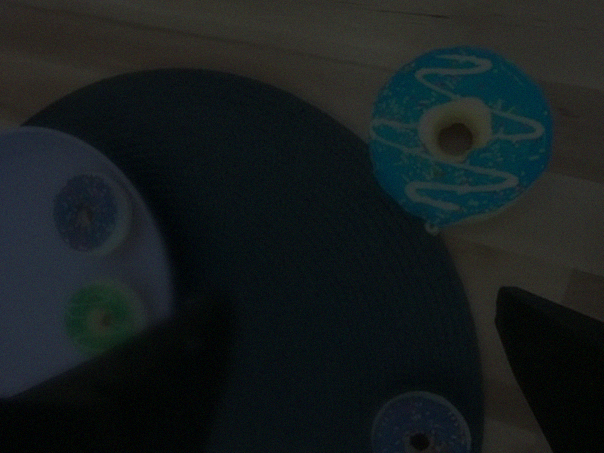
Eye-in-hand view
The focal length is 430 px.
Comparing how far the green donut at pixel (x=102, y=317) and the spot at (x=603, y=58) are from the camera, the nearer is the spot at (x=603, y=58).
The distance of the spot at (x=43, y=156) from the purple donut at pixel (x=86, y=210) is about two inches.
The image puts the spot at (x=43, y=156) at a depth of eleven inches.
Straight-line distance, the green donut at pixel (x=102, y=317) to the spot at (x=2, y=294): four inches.
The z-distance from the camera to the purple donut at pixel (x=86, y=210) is ten inches.
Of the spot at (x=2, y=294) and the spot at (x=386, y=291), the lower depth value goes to the spot at (x=386, y=291).
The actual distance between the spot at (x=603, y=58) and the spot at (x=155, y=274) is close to ten inches.
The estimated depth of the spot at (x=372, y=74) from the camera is nine inches.
